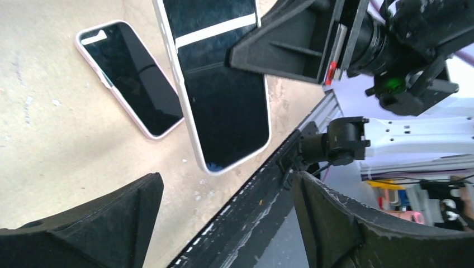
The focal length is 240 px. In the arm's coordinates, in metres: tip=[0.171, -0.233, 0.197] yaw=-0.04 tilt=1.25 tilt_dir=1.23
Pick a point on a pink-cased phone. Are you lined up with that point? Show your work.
Pink-cased phone: at (79, 47)
Where the gripper would land if lowered vertically: (124, 192)
Error right in the picture ≈ -0.075 m
Error up in the picture ≈ 0.156 m
Picture right, in the arm's axes = (cos(yaw), sin(yaw)) = (cos(-0.04), sin(-0.04)) = (0.999, -0.040)
Picture up, in the arm's axes = (-sin(yaw), cos(yaw)) = (0.040, 0.999)
Move = error right × picture right + error up × picture up = -0.075 × (0.999, -0.040) + 0.156 × (0.040, 0.999) = (-0.069, 0.159) m
Target = tip + move = (0.171, -0.233) + (-0.069, 0.159) = (0.102, -0.074) m
Length of the move = √((-0.069)² + 0.159²) = 0.173 m
Lined up (within 0.02 m)? 0.173 ≥ 0.02, so no
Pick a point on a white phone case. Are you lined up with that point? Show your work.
White phone case: at (168, 33)
Where the gripper would land if lowered vertically: (124, 192)
Error right in the picture ≈ -0.046 m, ignoring height (the point only appears right of the landing spot because of the viewpoint)
Error up in the picture ≈ 0.082 m
Picture right, in the arm's axes = (cos(yaw), sin(yaw)) = (cos(-0.04), sin(-0.04)) = (0.999, -0.040)
Picture up, in the arm's axes = (-sin(yaw), cos(yaw)) = (0.040, 0.999)
Move = error right × picture right + error up × picture up = -0.046 × (0.999, -0.040) + 0.082 × (0.040, 0.999) = (-0.043, 0.084) m
Target = tip + move = (0.171, -0.233) + (-0.043, 0.084) = (0.128, -0.149) m
Length of the move = √((-0.043)² + 0.084²) = 0.094 m
Lined up (within 0.02 m)? 0.094 ≥ 0.02, so no
